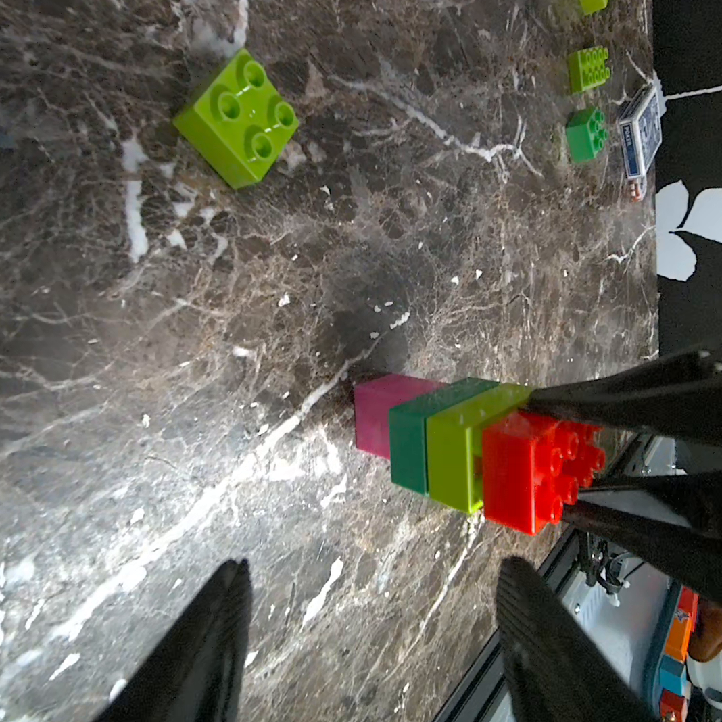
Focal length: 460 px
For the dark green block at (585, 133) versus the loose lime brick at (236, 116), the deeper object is the dark green block.
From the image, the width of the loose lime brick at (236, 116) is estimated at 36 millimeters.
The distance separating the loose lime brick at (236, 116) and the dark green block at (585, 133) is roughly 349 millimeters.
